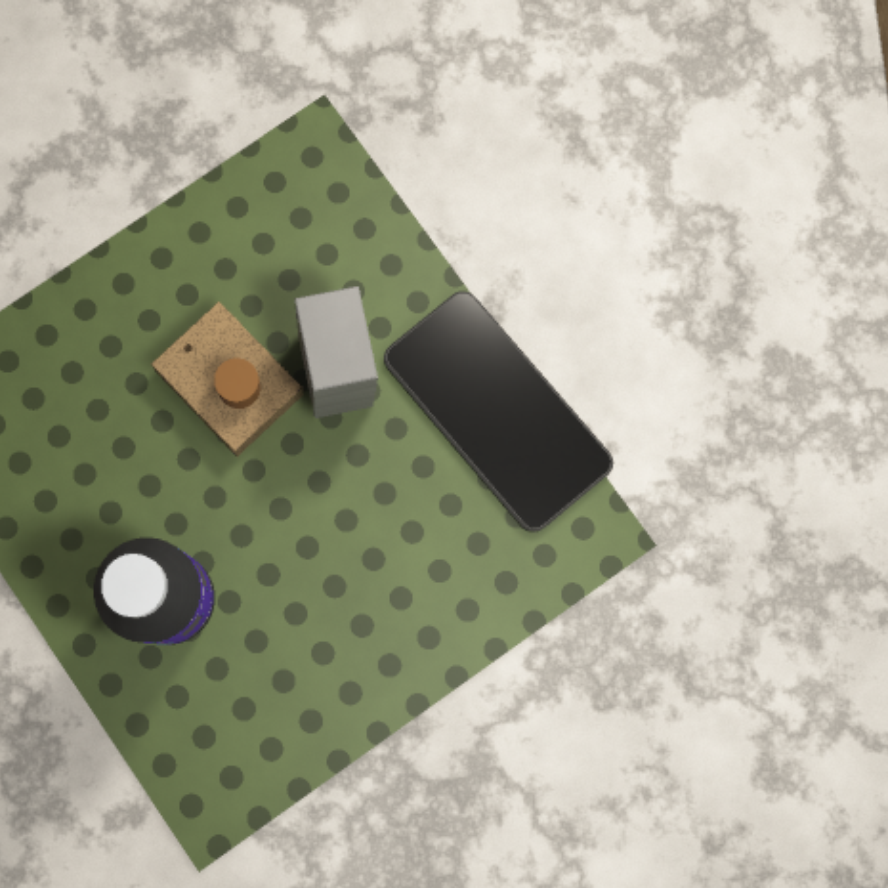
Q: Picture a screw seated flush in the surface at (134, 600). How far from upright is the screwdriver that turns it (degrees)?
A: 0
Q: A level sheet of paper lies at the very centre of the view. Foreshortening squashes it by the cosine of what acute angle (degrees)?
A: 10
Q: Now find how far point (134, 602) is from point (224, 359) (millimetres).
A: 195
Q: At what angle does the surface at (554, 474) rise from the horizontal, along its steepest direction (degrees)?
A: 0
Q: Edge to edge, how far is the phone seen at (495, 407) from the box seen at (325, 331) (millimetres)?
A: 12
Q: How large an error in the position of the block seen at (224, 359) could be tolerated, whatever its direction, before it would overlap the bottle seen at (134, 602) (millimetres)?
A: 65
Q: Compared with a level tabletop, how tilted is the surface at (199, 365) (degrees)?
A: 0
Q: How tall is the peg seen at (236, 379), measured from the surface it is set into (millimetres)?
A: 23
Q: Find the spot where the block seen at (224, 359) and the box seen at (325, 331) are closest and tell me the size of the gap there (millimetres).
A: 4
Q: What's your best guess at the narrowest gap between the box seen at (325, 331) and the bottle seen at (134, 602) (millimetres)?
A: 110
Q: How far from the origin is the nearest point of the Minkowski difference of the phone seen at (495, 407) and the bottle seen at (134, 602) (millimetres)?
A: 159
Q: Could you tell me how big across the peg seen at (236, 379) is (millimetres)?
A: 25
